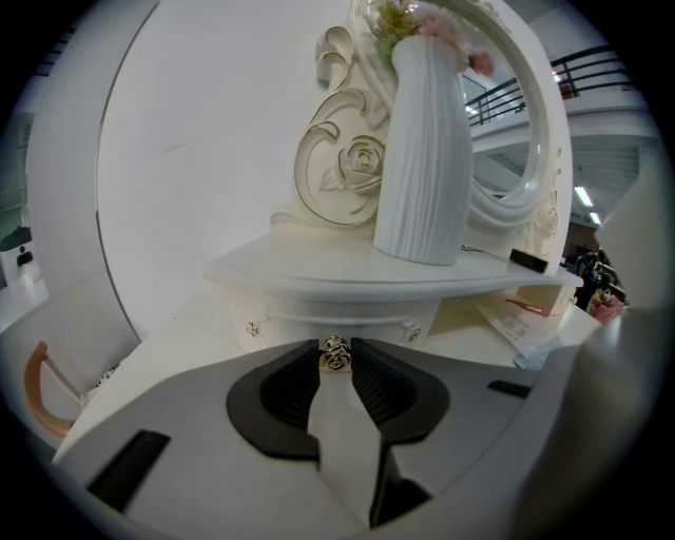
how far away is the point at (462, 252) from the camera in this shot
Report lengths in inches.
=> approximately 7.6 in
From where the camera stands, is the drawer near (347, 321) or the point at (330, 124) closer?
=> the drawer near (347, 321)
Compute the depth of the point at (439, 142) in camera coordinates. Report lengths in inches.
=> approximately 3.6 in
Which has the lower depth value, the point at (445, 292) or the point at (256, 165)?
=> the point at (445, 292)
Tell me the distance from the camera to the point at (382, 228). Report lengths in inches.
=> approximately 5.8 in
The point at (445, 292) to the point at (439, 142), how far? Report lengths in inches.
=> approximately 4.5 in
Work out how far the point at (306, 141) is from the camera's viewpoint. Report lengths in inches.
=> approximately 6.4 in
dist the drawer near (347, 321) to the point at (306, 141)? Report lengths in inches.
=> approximately 8.0 in
